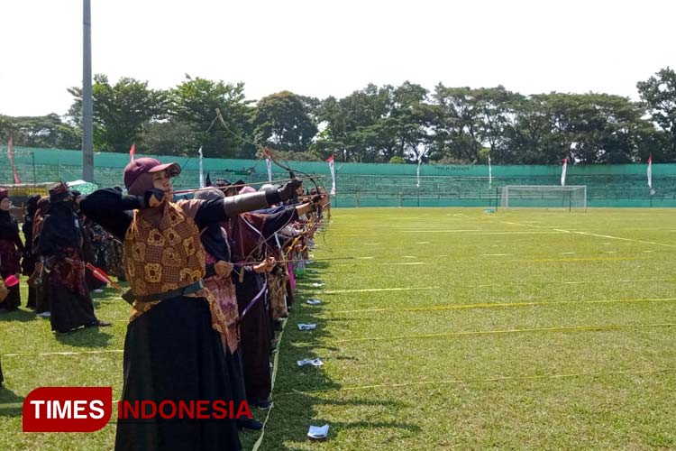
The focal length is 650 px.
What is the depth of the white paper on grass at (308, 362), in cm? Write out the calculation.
Edges: (296, 363), (323, 362)
True size ≈ 24.9 cm
Apparent size = √((323 − 296)² + (363 − 362)²) = 27 px
Depth = focal length × true size ÷ apparent size = 650 × 24.9 ÷ 27 = 599.4 cm
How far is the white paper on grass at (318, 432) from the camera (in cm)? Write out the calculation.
Edges: (307, 433), (328, 431)
True size ≈ 14.7 cm
Apparent size = √((328 − 307)² + (433 − 431)²) = 21 px
Depth = focal length × true size ÷ apparent size = 650 × 14.7 ÷ 21 = 455.0 cm
